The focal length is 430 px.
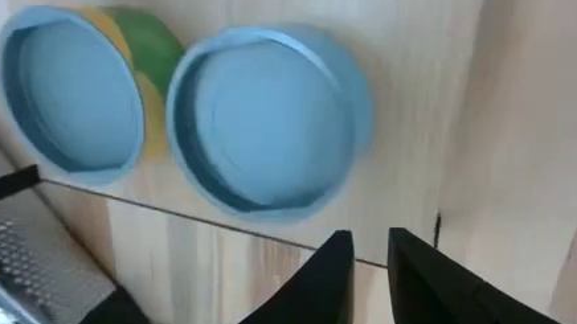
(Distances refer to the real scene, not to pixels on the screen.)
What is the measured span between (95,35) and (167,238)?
0.154 meters

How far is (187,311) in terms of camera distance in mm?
294

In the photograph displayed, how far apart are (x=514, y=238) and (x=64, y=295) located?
26.6 cm

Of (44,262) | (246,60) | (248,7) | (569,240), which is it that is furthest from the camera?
(44,262)

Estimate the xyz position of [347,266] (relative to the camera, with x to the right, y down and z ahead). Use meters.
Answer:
(0.012, 0.020, 0.082)

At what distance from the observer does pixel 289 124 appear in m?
0.144

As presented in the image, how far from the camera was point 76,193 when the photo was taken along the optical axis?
0.291 m

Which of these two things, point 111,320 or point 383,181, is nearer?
point 383,181

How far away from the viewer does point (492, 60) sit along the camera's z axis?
17.4cm

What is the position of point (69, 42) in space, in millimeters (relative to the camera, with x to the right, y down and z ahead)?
(-77, -42, 160)

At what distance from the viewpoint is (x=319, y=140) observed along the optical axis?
142 mm

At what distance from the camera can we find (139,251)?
0.950 feet

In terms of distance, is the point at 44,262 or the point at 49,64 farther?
the point at 44,262

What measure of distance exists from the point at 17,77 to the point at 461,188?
0.190 meters

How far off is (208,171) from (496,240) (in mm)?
140

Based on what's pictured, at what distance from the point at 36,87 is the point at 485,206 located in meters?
0.196

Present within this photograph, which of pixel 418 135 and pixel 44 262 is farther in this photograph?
pixel 44 262

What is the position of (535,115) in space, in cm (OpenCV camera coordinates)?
(10.5, -2.0, 17.4)

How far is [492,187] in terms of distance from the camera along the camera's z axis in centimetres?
19.0

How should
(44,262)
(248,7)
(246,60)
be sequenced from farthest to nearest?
(44,262) → (248,7) → (246,60)

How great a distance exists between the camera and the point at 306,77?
137 millimetres

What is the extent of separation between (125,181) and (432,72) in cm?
15.0

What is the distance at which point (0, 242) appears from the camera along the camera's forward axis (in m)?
0.268
